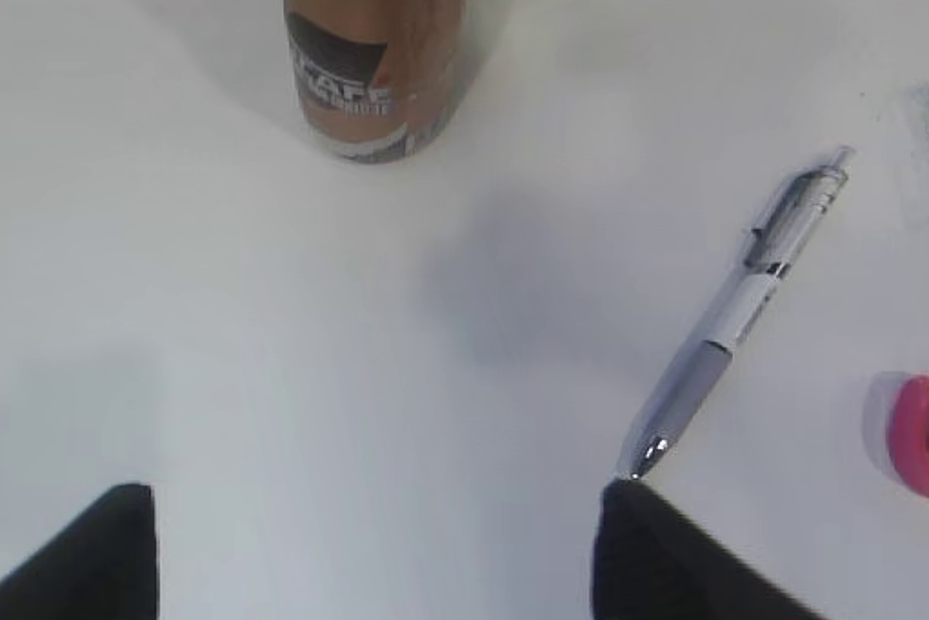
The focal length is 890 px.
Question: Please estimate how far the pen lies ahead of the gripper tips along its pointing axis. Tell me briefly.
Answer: Approx. 21.5 centimetres.

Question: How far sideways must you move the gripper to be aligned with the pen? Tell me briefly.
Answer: I'd say 15.0 centimetres right.

